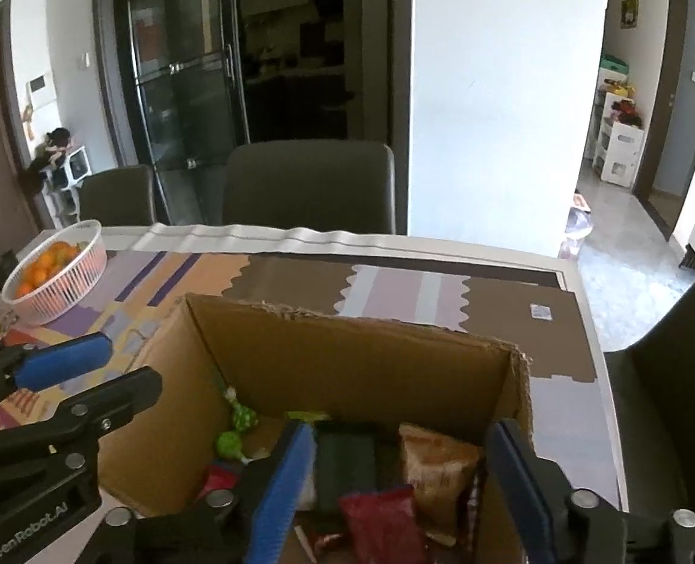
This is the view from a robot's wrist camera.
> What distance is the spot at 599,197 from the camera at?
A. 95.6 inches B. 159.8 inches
A. 95.6 inches
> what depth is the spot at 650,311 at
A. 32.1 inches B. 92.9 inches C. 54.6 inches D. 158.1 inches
C. 54.6 inches
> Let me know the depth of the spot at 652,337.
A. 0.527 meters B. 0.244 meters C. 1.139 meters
A. 0.527 meters
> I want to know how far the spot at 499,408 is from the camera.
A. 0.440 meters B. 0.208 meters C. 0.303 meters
B. 0.208 meters
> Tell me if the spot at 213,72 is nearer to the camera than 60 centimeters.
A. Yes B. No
B. No
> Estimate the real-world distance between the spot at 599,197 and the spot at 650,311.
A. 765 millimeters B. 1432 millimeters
B. 1432 millimeters
